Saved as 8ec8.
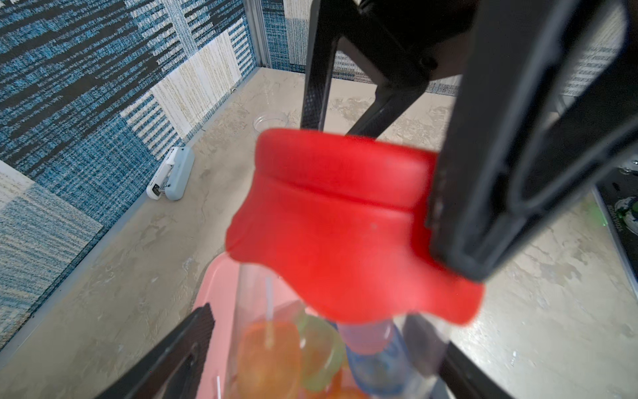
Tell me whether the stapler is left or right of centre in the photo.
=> left
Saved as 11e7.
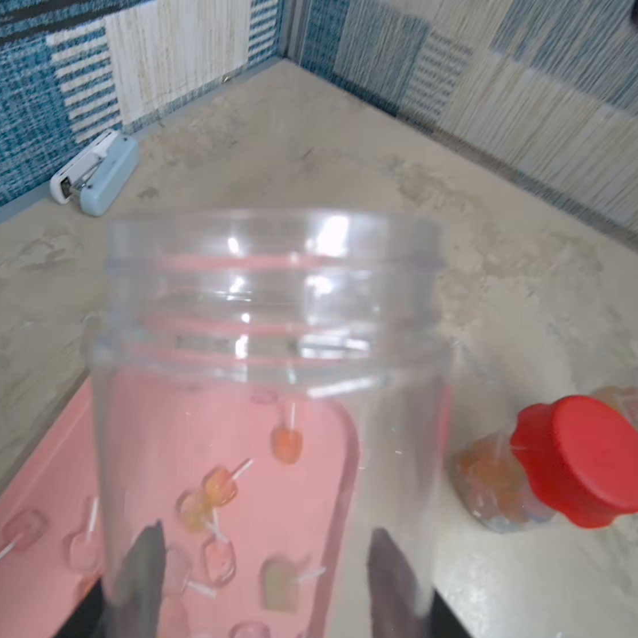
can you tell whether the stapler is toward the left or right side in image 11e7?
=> left
